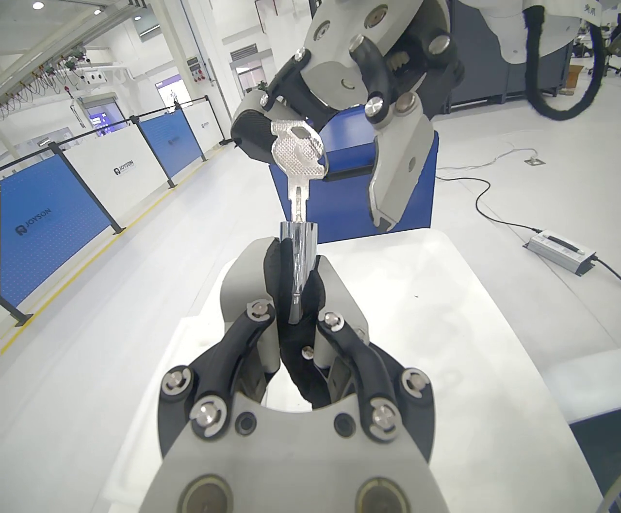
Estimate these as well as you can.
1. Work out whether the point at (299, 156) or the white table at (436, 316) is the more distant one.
white table
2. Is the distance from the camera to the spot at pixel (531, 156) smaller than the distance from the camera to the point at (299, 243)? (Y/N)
N.
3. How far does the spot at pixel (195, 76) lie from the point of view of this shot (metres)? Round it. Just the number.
4.8
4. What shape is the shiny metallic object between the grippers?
It is long and narrow, with a wider, rounded flat part at the top.
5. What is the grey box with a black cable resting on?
The floor
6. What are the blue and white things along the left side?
Barrier panels
